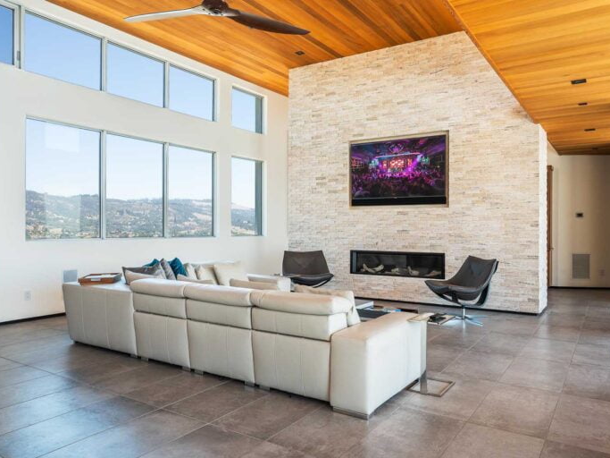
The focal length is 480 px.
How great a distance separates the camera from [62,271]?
6.67 meters

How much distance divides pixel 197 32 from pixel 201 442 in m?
6.22

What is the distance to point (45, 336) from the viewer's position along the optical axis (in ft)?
17.8

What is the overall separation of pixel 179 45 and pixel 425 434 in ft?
23.2

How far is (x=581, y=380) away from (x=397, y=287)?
4091 millimetres

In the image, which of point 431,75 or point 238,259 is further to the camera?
point 238,259

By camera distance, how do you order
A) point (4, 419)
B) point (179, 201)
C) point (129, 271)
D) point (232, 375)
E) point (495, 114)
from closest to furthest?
point (4, 419) → point (232, 375) → point (129, 271) → point (495, 114) → point (179, 201)

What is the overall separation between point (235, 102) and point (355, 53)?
268 centimetres

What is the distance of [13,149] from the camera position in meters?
6.20

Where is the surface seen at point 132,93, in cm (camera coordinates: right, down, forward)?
(-273, -215, 764)

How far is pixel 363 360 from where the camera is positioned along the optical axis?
3.06 metres

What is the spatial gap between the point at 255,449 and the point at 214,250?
6480 millimetres

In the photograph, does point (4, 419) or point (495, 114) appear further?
point (495, 114)

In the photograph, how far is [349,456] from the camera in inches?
101

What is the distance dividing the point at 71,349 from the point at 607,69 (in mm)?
5921

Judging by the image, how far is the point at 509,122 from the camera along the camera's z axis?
270 inches

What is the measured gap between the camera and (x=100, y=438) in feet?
9.26

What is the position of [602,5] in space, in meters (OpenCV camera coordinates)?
(2.05, -1.53, 3.21)

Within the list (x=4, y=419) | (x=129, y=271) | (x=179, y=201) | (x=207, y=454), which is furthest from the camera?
(x=179, y=201)

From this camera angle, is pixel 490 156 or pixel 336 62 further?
pixel 336 62

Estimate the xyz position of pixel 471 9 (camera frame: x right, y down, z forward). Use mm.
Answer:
(1174, -1548, 3326)

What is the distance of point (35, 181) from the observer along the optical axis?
21.3ft

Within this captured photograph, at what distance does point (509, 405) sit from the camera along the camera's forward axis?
10.8 ft
